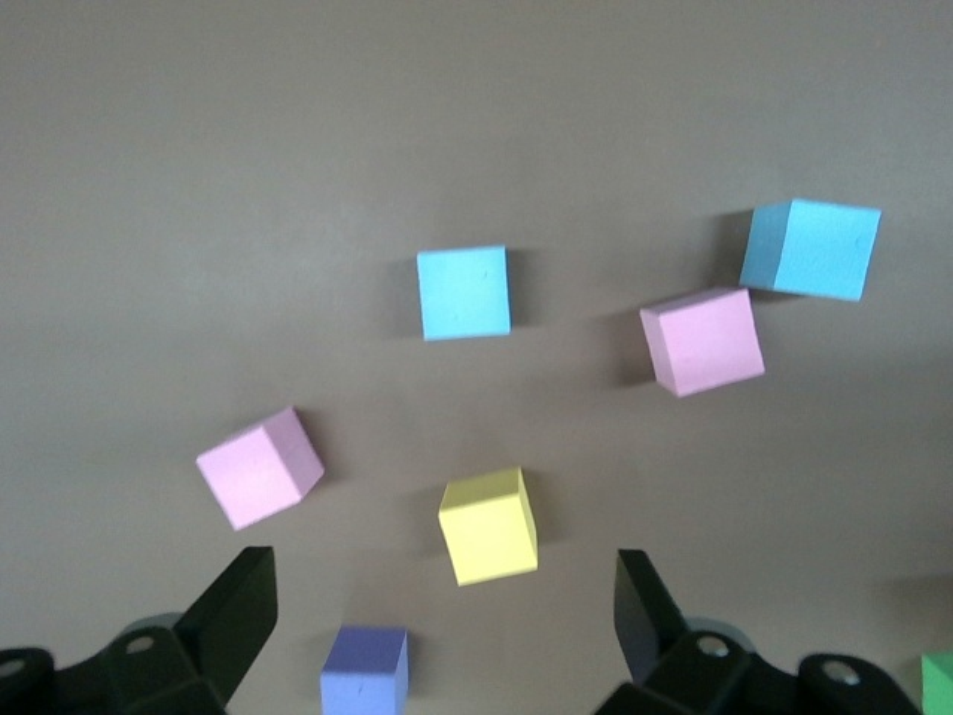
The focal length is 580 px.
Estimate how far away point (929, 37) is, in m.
0.412
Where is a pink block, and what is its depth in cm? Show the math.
Location: (262, 469)
Edge pixels: (215, 495), (311, 445)
Span in the image = sqrt((311 - 215)^2 + (495 - 445)^2) = 108 px
Actual span: about 8.0 cm
Depth = focal length * actual span / span in the image = 580 * 8.0 / 108 = 43.0 cm
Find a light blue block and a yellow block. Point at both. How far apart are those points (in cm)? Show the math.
Light blue block: at (465, 294), depth: about 40.0 cm
Yellow block: at (487, 525), depth: about 42.7 cm
Difference in the image plane: about 16.8 cm
Depth difference = 42.7 - 40.0 = 2.7 cm
Distance = sqrt(difference in the image plane^2 + depth difference^2) = sqrt(16.8^2 + 2.7^2) = 17.0 cm
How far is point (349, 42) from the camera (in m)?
0.429
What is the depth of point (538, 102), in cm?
43.0
